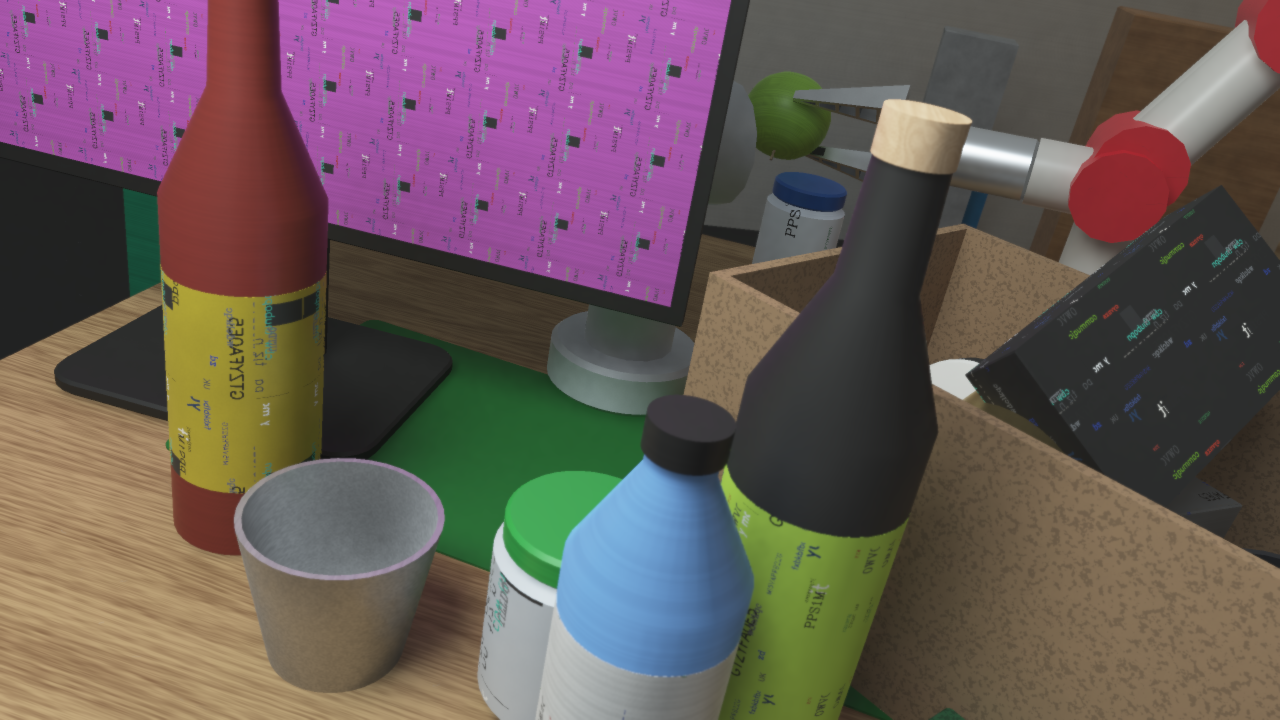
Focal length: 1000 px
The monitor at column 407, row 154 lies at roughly 60.1 centimeters from the camera.
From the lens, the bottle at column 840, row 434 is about 35.6 centimeters away.
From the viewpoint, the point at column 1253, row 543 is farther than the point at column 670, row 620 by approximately 27.1 centimeters.
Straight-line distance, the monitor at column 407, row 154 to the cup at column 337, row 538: 23.6 centimeters.
